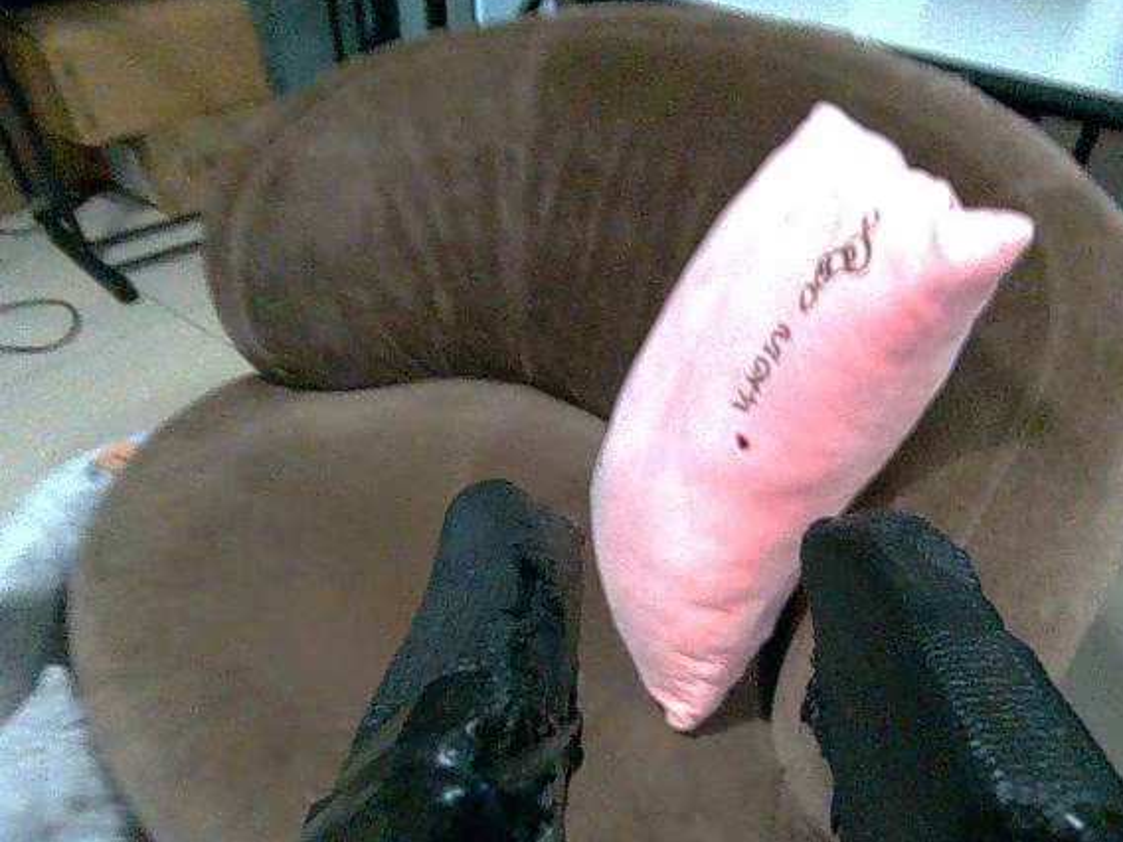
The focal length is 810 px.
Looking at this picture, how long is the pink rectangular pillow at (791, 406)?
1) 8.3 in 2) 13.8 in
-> 2
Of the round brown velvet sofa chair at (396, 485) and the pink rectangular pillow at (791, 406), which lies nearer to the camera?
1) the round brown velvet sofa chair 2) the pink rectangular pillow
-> 2
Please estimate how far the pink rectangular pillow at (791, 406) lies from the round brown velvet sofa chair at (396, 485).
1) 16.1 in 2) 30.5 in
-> 1
